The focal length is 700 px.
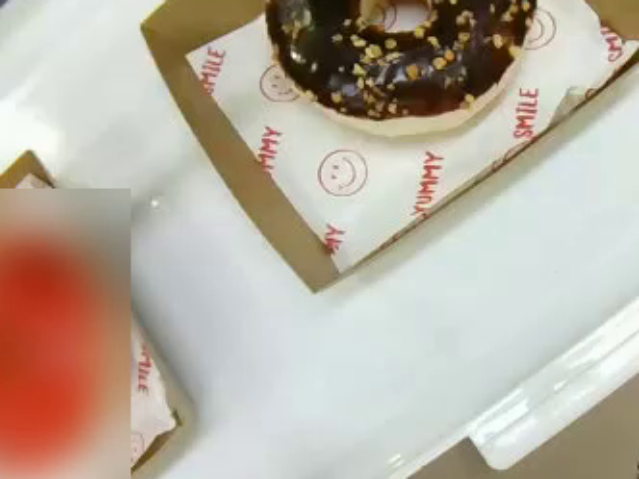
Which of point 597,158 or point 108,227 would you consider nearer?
point 597,158

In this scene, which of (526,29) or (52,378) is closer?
(526,29)

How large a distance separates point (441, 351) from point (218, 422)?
0.287 feet

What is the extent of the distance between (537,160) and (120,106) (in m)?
0.175

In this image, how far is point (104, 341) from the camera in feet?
0.807

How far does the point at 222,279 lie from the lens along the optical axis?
26.3 cm

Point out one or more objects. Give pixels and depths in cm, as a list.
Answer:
- square brown cardboard holder (243, 152): 25.8 cm

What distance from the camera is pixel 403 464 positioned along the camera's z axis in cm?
21.8

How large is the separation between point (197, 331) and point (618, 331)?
0.152 metres

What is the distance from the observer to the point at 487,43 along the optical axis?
0.214 meters

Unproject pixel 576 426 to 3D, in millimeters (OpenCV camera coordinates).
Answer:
(87, 63, 220)

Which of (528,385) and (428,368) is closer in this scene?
(528,385)

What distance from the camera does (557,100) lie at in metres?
0.234

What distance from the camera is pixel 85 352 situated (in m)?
0.248

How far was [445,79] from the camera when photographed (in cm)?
21.5

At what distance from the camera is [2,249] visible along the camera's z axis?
0.859 ft

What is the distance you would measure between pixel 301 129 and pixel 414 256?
0.065 metres

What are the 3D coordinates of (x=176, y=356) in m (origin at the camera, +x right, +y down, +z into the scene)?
(-0.056, 0.045, 0.263)
